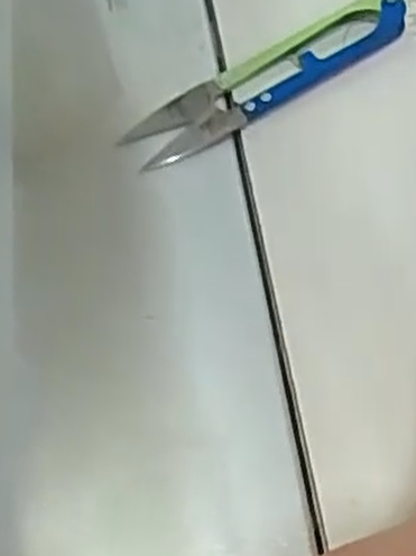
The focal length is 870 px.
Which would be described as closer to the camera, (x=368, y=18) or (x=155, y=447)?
(x=155, y=447)

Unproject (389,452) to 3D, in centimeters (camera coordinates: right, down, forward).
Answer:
(5.5, 5.3, 25.9)

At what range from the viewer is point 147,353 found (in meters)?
0.284

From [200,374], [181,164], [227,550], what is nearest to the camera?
[227,550]

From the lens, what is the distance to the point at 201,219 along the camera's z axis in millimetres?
305

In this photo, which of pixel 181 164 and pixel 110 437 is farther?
pixel 181 164

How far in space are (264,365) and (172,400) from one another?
0.031 meters

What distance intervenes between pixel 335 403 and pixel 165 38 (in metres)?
0.162

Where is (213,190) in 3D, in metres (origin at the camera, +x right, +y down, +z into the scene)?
(0.002, -0.031, 0.308)

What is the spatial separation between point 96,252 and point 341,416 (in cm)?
10.2

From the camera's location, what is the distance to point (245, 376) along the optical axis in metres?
0.276

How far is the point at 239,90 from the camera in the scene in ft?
1.076

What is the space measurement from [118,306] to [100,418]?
0.127 ft

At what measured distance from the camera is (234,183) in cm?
30.8

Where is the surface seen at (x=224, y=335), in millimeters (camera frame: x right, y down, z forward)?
(6, 19, 282)

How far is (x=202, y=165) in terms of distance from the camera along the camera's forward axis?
0.314 metres

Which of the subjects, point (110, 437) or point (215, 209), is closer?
point (110, 437)

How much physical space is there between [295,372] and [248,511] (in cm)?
4.6

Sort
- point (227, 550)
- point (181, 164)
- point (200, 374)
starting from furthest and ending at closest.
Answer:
1. point (181, 164)
2. point (200, 374)
3. point (227, 550)

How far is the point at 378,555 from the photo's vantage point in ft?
0.666

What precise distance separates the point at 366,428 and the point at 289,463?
26mm

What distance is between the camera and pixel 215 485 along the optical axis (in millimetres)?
262

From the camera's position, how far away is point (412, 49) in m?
0.332
